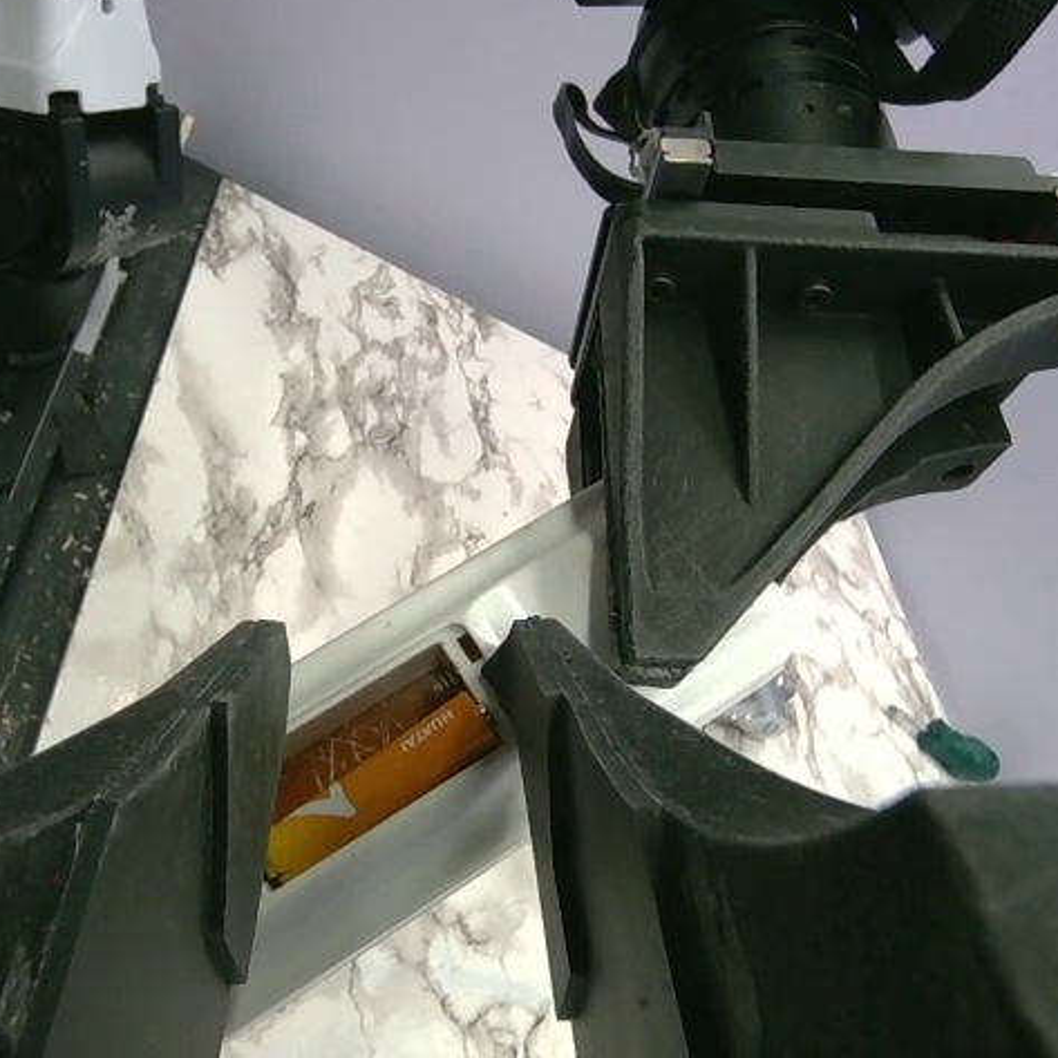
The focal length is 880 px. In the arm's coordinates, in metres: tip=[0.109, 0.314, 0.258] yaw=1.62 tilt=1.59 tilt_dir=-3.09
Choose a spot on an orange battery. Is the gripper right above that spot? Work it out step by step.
Orange battery: pixel (452, 734)
Spot straight below the gripper: (377, 662)
Offset right in the image ≈ 0.012 m
Offset up in the image ≈ -0.014 m
Image right, in the arm's axes = (cos(yaw), sin(yaw)) = (cos(1.62), sin(1.62)) = (-0.049, 0.999)
Image up, in the arm's axes = (-sin(yaw), cos(yaw)) = (-0.999, -0.049)
Move = offset right × image right + offset up × image up = 0.012 × (-0.049, 0.999) + (-0.014) × (-0.999, -0.049) = (0.013, 0.013) m
Goal = tip + move = (0.109, 0.314) + (0.013, 0.013) = (0.122, 0.327) m
Length of the move = √(0.013² + 0.013²) = 0.018 m
Lined up (within 0.02 m)? 0.018 < 0.02, so yes
